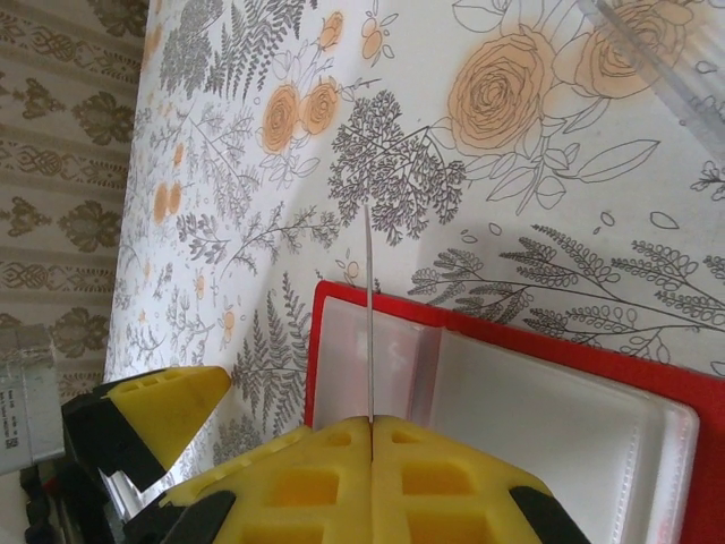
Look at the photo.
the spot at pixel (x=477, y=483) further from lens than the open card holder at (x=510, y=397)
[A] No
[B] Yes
A

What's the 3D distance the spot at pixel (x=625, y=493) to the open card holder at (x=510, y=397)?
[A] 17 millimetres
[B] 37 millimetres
B

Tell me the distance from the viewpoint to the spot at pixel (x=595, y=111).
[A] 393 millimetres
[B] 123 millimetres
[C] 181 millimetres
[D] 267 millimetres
B

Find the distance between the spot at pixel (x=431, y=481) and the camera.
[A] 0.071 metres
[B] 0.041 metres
A

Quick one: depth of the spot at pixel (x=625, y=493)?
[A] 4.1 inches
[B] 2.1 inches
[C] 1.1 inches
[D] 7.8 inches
A

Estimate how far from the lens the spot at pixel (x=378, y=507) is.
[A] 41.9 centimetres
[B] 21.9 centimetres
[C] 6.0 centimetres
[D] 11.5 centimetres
C

